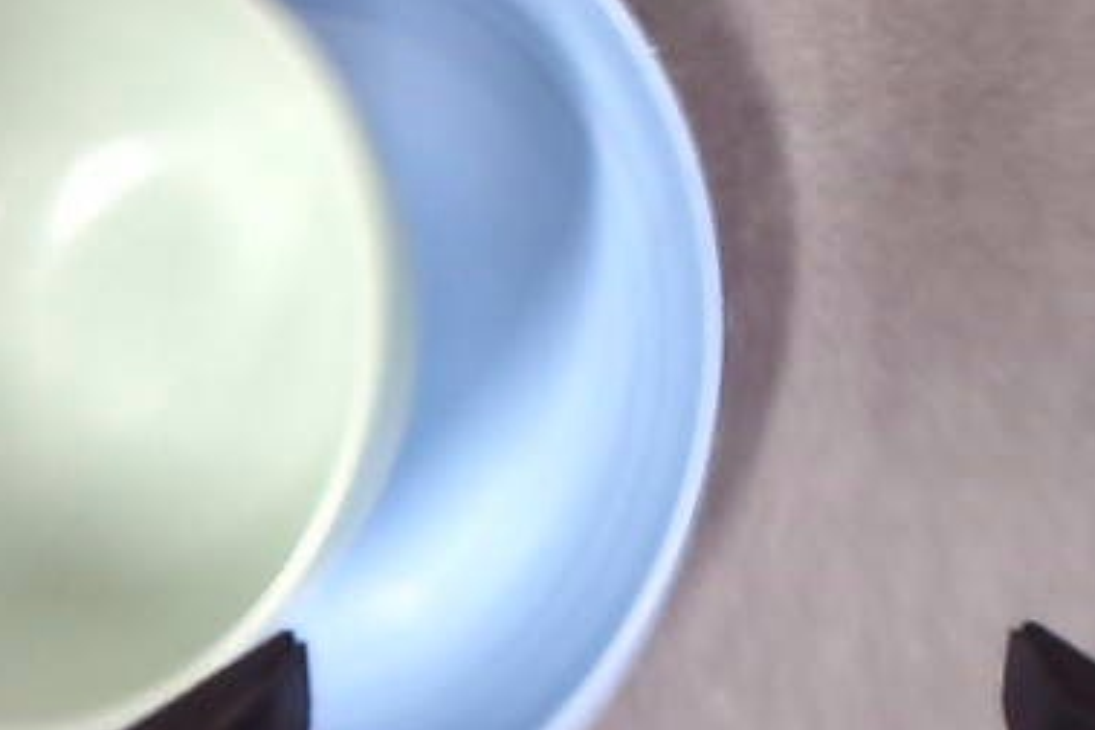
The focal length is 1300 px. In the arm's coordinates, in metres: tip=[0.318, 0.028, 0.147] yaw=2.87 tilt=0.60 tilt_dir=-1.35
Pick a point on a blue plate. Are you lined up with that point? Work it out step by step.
Blue plate: pixel (493, 601)
Where the gripper would land if lowered vertically: (859, 618)
Error right in the image ≈ -0.068 m
Error up in the image ≈ 0.002 m
Image right, in the arm's axes = (cos(yaw), sin(yaw)) = (cos(2.87), sin(2.87)) = (-0.963, 0.268)
Image up, in the arm's axes = (-sin(yaw), cos(yaw)) = (-0.268, -0.963)
Move = error right * image right + error up * image up = -0.068 * (-0.963, 0.268) + 0.002 * (-0.268, -0.963) = (0.065, -0.020) m
New position = tip + move = (0.318, 0.028) + (0.065, -0.020) = (0.383, 0.008) m
Length of the move = sqrt(0.065^2 + (-0.020)^2) = 0.068 m
Lined up (within 0.02 m)? 0.068 >= 0.02, so no
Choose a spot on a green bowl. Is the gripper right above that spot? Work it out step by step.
Green bowl: pixel (62, 302)
Where the gripper would land if lowered vertically: (859, 618)
Error right in the image ≈ -0.160 m
Error up in the image ≈ 0.061 m
Image right, in the arm's axes = (cos(yaw), sin(yaw)) = (cos(2.87), sin(2.87)) = (-0.963, 0.268)
Image up, in the arm's axes = (-sin(yaw), cos(yaw)) = (-0.268, -0.963)
Move = error right * image right + error up * image up = -0.160 * (-0.963, 0.268) + 0.061 * (-0.268, -0.963) = (0.138, -0.102) m
New position = tip + move = (0.318, 0.028) + (0.138, -0.102) = (0.456, -0.074) m
Length of the move = sqrt(0.138^2 + (-0.102)^2) = 0.172 m
Lined up (within 0.02 m)? 0.172 >= 0.02, so no
